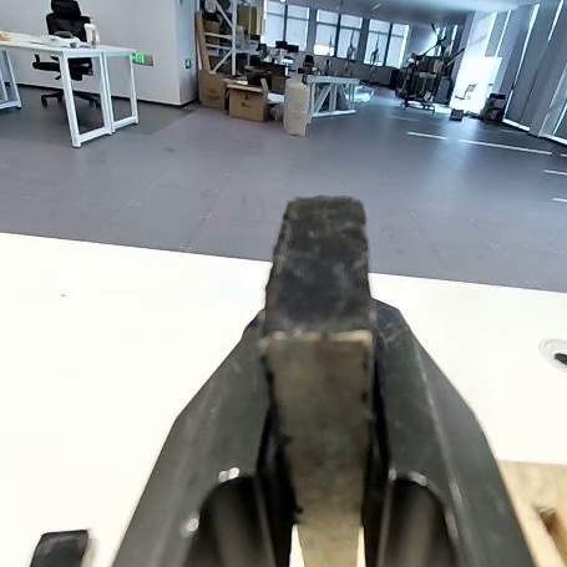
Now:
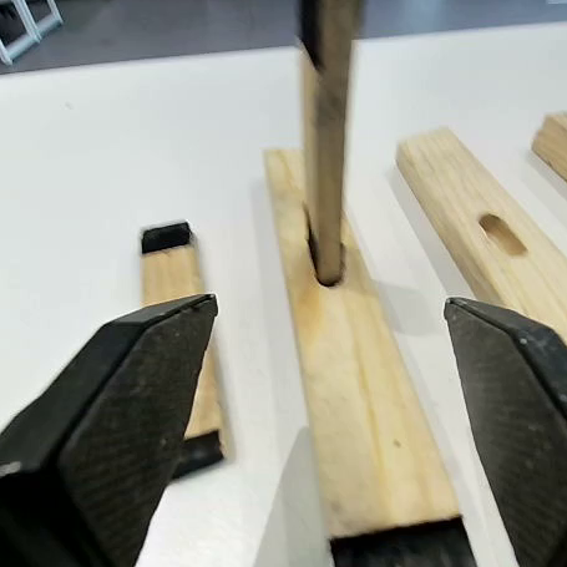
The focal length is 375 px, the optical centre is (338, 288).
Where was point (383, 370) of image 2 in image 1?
out of view
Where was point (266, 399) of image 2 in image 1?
out of view
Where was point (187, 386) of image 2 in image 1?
on the gripper
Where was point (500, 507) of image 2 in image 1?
on the gripper
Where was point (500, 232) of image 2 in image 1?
out of view
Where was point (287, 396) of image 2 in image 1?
out of view
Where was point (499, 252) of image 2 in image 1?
out of view
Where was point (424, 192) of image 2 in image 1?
hidden
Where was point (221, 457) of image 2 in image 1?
out of view
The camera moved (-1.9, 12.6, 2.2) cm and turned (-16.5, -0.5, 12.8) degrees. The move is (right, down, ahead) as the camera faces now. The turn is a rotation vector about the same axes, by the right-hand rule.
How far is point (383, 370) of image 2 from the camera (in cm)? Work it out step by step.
Same point in image 1: out of view, so can't triangulate
Depth: about 12.8 cm
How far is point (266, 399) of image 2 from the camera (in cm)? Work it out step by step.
Same point in image 1: out of view, so can't triangulate
Depth: about 14.6 cm
